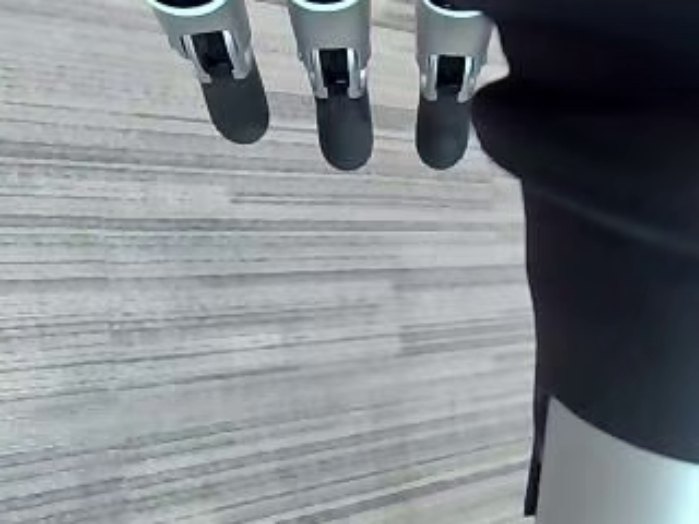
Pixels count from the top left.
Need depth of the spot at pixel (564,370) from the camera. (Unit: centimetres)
I'd estimate 7.4 cm.
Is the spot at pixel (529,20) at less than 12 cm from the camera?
Yes.
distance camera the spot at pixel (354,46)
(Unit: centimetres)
That's 16.7 cm.
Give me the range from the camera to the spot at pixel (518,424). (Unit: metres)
About 0.777 m.
